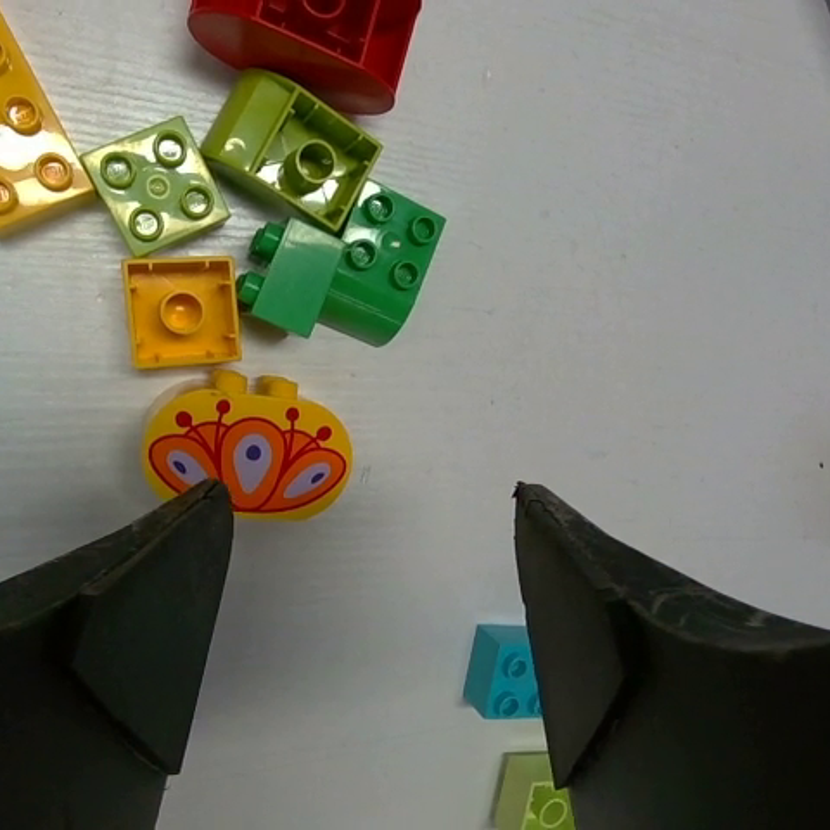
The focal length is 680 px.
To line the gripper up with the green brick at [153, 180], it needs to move 7 centimetres left.
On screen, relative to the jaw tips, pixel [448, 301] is higher.
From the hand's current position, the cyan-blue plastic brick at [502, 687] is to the right.
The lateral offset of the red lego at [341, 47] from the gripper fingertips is 1 centimetre left.
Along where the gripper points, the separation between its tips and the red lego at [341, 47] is 12 centimetres.
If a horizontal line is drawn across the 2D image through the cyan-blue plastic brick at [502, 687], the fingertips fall above it.
